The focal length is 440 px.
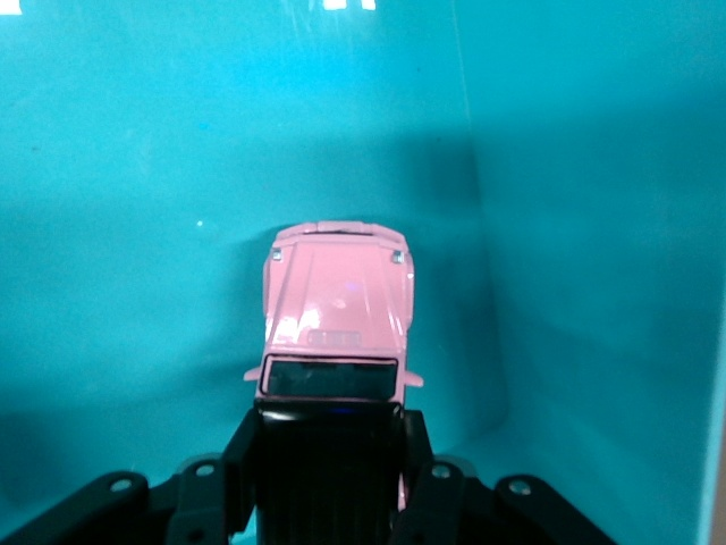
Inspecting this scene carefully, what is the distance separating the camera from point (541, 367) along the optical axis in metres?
0.20

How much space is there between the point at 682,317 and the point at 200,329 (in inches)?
6.48

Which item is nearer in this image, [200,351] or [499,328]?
[200,351]

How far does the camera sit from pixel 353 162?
0.17 meters

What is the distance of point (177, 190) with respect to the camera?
0.15 meters

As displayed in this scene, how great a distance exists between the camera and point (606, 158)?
132 millimetres

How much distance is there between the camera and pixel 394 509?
13.7cm

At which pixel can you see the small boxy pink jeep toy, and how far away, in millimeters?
(337, 298), 141 millimeters

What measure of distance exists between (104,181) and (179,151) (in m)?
0.03

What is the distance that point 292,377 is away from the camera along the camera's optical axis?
13.5 cm

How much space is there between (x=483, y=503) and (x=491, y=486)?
4.67 inches

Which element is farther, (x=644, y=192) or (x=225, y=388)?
(x=225, y=388)

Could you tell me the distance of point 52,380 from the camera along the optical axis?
6.38 inches

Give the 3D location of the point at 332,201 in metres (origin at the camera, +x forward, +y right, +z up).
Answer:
(0.172, -0.013, 0.029)

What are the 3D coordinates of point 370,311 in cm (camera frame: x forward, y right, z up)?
(14.1, 0.1, -1.2)

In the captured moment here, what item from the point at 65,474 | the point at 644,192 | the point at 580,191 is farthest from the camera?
the point at 65,474

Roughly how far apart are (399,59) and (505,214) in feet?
0.24

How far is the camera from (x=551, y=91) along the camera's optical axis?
0.465ft
